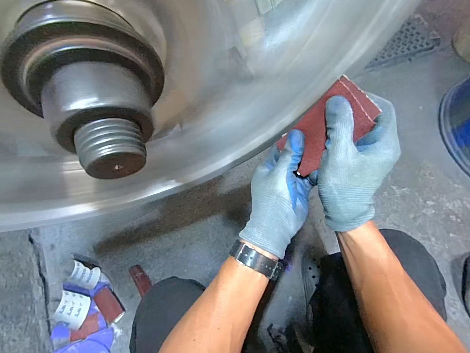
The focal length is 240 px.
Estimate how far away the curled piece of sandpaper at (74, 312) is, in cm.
72.6
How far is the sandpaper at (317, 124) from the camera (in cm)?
30.3
